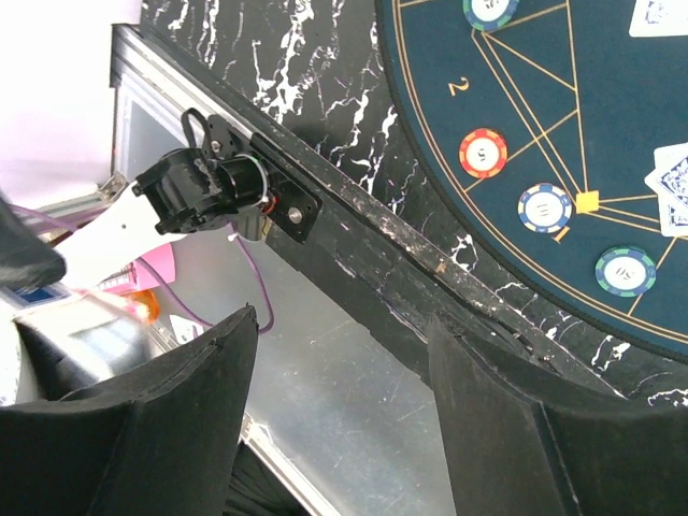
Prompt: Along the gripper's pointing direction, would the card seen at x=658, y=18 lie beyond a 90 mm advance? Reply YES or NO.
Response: YES.

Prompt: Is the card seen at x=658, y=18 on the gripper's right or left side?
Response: Looks like right.

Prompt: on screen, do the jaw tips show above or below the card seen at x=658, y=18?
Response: The jaw tips appear below the card seen at x=658, y=18 in the frame.

